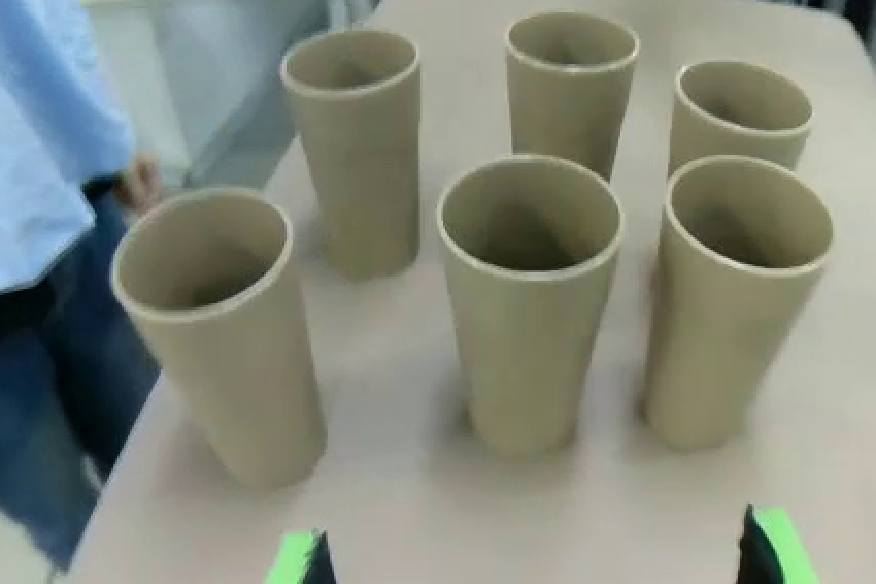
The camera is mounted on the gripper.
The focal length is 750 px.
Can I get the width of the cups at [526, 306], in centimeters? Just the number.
7.4
